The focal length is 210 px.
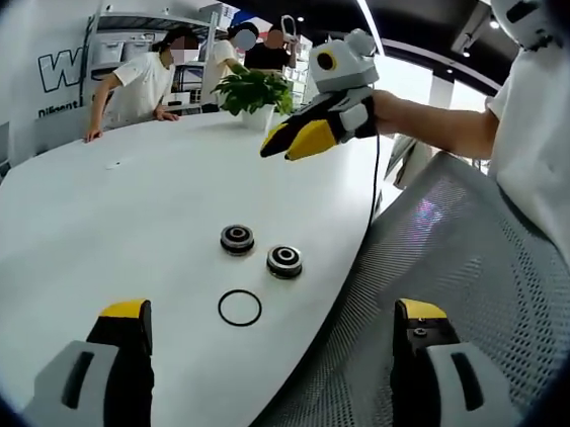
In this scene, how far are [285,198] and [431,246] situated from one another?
0.890 feet

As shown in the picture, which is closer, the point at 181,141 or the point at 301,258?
the point at 301,258

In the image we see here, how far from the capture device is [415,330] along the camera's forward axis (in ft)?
0.235

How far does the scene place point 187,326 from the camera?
0.165m

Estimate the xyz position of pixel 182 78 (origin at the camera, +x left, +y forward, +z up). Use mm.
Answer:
(1422, 2302, 1875)

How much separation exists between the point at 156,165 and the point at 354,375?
0.554 m

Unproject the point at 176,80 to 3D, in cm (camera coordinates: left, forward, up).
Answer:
(149.4, 226.4, 183.0)

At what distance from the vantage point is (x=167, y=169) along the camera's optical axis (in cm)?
43.8

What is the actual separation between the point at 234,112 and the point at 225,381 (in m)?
0.960

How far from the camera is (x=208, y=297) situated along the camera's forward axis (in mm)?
198

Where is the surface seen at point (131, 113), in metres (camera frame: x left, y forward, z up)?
(0.822, 0.834, 0.526)

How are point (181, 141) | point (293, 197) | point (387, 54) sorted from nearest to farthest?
point (293, 197), point (181, 141), point (387, 54)

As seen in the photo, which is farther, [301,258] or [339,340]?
[301,258]

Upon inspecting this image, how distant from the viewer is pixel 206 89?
1472 millimetres

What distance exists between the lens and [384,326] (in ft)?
0.551

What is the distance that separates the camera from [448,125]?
0.237 metres

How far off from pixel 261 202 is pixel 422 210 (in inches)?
10.40

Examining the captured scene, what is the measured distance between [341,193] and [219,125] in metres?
0.744

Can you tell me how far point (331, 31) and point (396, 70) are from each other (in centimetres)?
192.6

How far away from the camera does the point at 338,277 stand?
25.2 cm

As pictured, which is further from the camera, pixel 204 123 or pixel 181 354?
pixel 204 123

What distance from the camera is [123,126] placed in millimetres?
828

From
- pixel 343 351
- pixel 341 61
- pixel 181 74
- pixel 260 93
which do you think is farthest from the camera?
pixel 181 74
